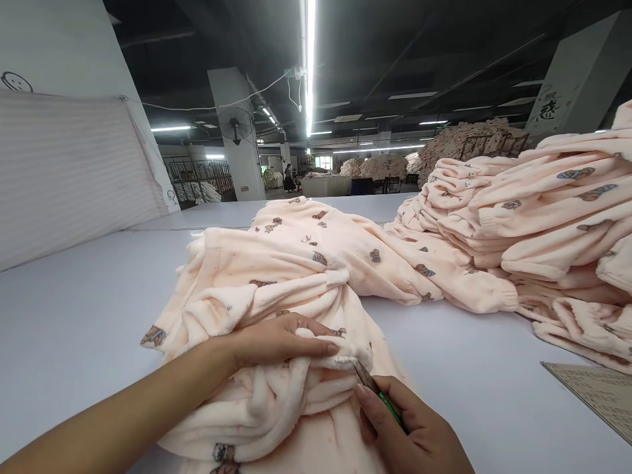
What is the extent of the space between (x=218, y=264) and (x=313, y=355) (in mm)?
183

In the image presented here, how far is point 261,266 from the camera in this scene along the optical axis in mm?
297

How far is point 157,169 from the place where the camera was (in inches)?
64.62

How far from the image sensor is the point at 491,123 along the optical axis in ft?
12.340

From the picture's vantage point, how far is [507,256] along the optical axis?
1.622ft

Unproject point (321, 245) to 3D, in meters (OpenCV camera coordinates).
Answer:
(0.008, 0.024, 0.431)

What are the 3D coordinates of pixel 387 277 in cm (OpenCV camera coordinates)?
(15.2, 11.7, 48.3)

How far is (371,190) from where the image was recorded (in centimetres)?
709.3

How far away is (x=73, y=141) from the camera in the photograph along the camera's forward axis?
3.147 ft

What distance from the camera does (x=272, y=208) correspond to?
0.530m

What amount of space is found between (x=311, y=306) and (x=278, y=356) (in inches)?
3.75

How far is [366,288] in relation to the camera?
466 millimetres

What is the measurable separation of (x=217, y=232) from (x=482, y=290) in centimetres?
57.7

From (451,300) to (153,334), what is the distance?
60.2cm

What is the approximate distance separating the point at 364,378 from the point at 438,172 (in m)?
0.873

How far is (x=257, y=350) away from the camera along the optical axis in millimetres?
194

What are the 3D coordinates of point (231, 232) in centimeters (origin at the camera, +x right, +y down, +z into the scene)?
(-12.2, -0.9, 28.2)
